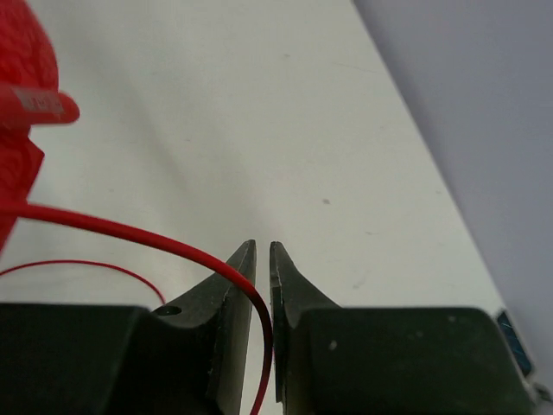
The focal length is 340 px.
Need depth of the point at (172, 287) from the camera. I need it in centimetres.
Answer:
33.6 centimetres
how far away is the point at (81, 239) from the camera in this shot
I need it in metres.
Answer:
0.315 metres
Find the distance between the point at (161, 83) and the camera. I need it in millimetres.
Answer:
379 millimetres
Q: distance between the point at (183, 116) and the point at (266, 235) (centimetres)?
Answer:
16.4 centimetres
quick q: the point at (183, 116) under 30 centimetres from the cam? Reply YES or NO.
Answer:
NO
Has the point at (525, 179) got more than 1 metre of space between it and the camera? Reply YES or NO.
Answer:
NO
